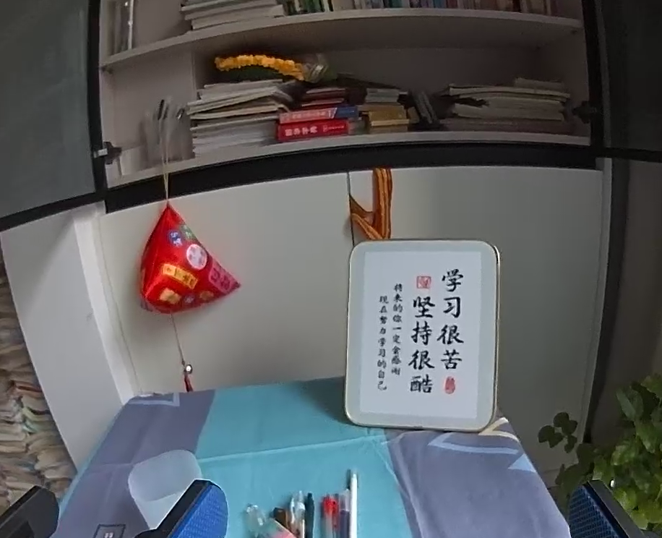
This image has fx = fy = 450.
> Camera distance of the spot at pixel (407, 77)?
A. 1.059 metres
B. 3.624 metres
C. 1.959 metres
A
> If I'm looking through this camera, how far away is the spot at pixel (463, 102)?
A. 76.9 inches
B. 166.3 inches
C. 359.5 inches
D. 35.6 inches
D
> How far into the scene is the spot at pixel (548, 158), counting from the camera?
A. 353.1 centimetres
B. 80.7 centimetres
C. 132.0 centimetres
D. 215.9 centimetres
B
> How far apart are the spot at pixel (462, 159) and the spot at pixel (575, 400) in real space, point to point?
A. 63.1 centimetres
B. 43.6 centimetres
A
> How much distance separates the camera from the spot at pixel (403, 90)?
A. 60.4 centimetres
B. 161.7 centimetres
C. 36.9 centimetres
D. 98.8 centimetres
D
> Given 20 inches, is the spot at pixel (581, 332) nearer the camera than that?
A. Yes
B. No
B
